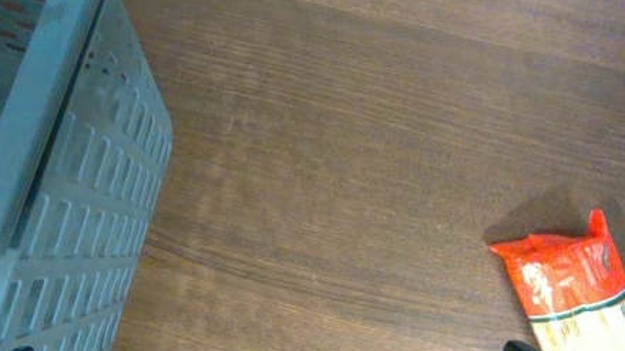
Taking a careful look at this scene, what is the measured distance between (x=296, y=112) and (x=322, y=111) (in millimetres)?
24

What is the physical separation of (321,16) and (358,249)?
22.5 centimetres

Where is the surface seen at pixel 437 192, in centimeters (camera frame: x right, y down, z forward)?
(11.1, 1.6, 42.6)

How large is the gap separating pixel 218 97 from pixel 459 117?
22.4cm

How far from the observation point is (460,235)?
1.376 ft

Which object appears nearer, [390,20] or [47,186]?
[47,186]

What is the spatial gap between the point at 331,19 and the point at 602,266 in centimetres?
31.4

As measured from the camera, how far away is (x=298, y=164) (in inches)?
16.77

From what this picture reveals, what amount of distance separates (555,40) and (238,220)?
34.1 cm

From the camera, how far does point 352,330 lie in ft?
1.31

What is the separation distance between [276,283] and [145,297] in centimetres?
11.8

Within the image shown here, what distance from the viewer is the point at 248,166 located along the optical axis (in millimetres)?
423

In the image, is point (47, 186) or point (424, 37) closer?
point (47, 186)

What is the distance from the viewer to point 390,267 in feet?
1.35

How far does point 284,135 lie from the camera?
0.43 meters

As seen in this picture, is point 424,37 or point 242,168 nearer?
point 242,168

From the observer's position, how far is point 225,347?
0.39 meters

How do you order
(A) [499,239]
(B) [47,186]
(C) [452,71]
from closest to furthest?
(B) [47,186]
(A) [499,239]
(C) [452,71]

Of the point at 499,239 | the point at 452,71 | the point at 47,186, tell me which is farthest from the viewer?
the point at 452,71

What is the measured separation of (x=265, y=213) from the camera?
1.363ft

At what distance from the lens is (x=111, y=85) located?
235 mm

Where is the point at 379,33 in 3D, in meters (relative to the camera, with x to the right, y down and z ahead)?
(0.062, -0.134, 0.455)

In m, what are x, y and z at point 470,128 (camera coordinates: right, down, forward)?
(0.143, -0.042, 0.439)
